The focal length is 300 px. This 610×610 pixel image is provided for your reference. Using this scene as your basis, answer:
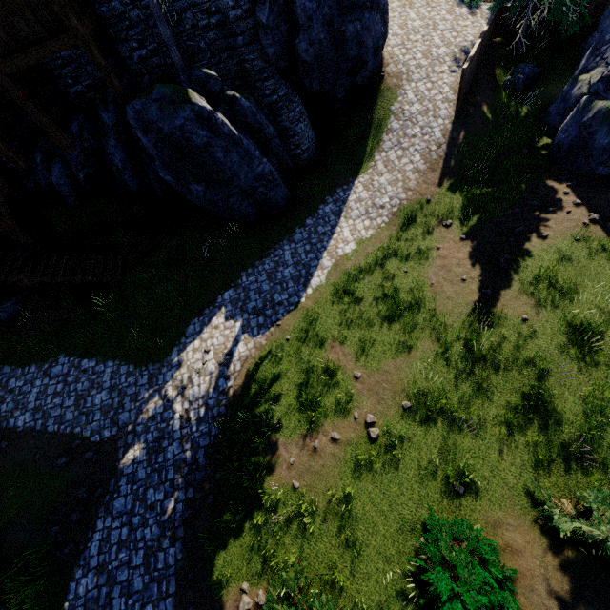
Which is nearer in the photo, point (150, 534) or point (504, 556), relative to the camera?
point (504, 556)

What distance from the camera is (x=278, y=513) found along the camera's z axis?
331 inches

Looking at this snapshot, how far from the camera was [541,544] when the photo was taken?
7.00 metres

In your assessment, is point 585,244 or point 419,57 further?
point 419,57

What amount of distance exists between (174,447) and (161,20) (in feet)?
46.8

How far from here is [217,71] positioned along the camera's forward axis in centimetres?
1327

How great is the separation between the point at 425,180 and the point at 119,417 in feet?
51.2

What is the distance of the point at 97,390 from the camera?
465 inches

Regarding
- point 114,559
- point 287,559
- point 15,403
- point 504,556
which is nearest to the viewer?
point 504,556

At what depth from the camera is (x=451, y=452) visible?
8320 mm

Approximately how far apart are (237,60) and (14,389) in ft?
53.6

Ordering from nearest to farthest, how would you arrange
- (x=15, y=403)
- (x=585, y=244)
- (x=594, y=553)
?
(x=594, y=553)
(x=585, y=244)
(x=15, y=403)

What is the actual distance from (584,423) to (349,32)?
15.7m

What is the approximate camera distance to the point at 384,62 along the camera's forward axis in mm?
15641

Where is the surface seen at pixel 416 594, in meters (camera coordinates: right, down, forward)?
(2.57, 6.69, 7.06)

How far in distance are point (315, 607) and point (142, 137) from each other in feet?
51.0

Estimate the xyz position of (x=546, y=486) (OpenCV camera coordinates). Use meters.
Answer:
(5.92, 4.45, 7.47)

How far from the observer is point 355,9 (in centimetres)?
1223

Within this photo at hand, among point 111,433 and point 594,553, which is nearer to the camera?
point 594,553

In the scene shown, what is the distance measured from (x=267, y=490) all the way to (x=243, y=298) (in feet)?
23.3

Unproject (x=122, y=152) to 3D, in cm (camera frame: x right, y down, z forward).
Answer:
(-835, -696, 1396)

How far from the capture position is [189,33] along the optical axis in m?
12.3

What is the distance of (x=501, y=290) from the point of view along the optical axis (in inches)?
404
